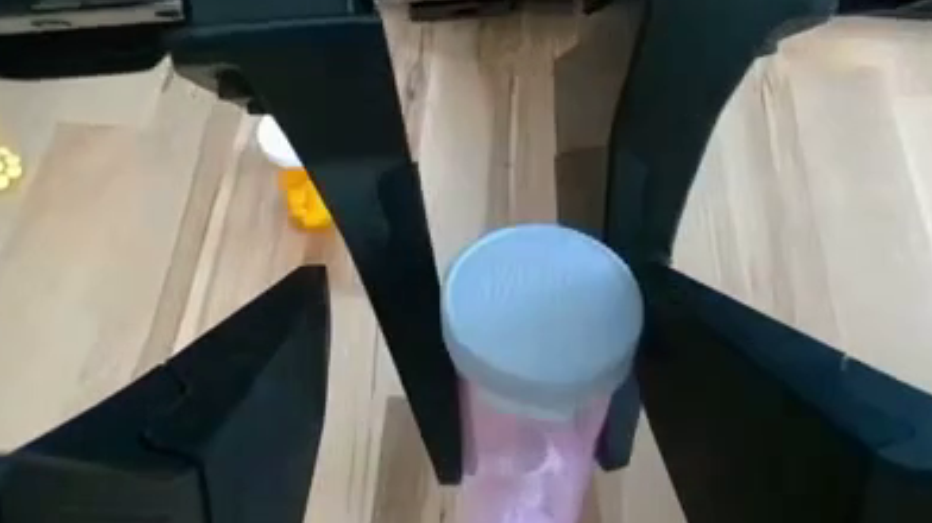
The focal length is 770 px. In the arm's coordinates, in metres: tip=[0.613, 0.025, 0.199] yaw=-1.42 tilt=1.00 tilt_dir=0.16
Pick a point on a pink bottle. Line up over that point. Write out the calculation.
Pink bottle: at (526, 483)
Spot straight below the gripper: (492, 292)
Offset right in the image ≈ 0.006 m
Offset up in the image ≈ -0.020 m
Image right, in the arm's axes = (cos(yaw), sin(yaw)) = (cos(-1.42), sin(-1.42)) = (0.150, -0.989)
Image up, in the arm's axes = (-sin(yaw), cos(yaw)) = (0.989, 0.150)
Move = offset right × image right + offset up × image up = 0.006 × (0.150, -0.989) + (-0.020) × (0.989, 0.150) = (-0.019, -0.009) m
Target = tip + move = (0.613, 0.025) + (-0.019, -0.009) = (0.594, 0.016) m
Length of the move = √((-0.019)² + (-0.009)²) = 0.021 m
Lined up already (within 0.02 m)? 0.021 ≥ 0.02, so no
